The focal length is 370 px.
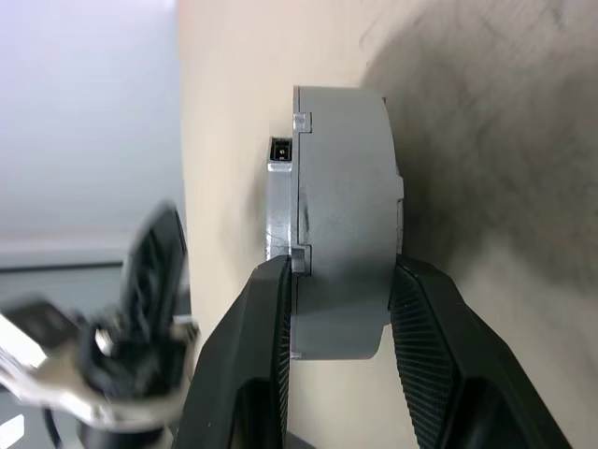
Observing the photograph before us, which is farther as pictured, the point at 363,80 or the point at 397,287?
the point at 363,80

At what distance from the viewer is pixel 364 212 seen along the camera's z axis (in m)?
0.086

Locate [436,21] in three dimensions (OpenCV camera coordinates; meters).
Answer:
(0.041, -0.058, 0.105)

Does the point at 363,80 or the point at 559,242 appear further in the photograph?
the point at 363,80

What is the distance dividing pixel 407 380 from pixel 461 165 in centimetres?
5.7

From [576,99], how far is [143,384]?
0.203m

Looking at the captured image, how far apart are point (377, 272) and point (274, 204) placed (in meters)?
0.031

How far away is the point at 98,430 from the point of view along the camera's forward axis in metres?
0.180

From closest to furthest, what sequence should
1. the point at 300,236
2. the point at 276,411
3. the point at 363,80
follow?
the point at 276,411 < the point at 300,236 < the point at 363,80

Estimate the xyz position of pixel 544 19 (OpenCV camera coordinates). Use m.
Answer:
(0.053, -0.043, 0.077)

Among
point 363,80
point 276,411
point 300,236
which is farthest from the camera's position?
point 363,80

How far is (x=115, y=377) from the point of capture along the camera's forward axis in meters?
0.180

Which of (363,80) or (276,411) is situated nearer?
(276,411)

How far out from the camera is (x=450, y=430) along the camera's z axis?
0.205ft

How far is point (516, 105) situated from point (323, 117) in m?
0.044

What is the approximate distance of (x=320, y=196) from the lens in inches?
3.37

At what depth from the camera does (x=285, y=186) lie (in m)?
0.095

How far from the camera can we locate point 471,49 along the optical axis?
9.4 centimetres

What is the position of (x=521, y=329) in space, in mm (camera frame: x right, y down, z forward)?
(54, 25, 86)

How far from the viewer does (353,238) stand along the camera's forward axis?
0.282 ft

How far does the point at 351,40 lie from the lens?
0.147m

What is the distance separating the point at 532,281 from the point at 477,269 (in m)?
0.014

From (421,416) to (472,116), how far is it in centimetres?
7.3
